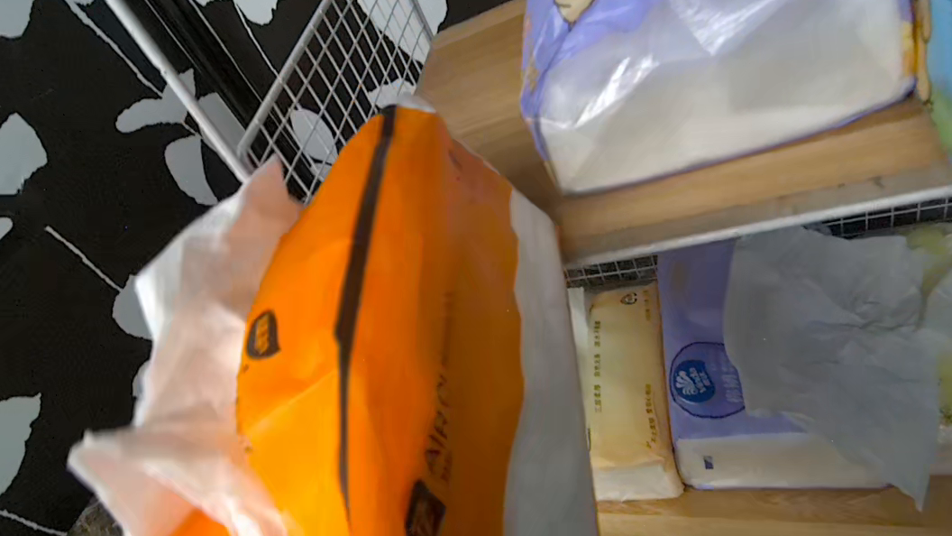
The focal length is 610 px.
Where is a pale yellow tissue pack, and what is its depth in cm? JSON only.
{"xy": [617, 319], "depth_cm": 39.5}
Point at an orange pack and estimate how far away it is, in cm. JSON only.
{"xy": [407, 387], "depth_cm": 10.5}
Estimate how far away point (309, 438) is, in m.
0.105
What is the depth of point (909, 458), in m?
0.276
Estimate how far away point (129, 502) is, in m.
0.127
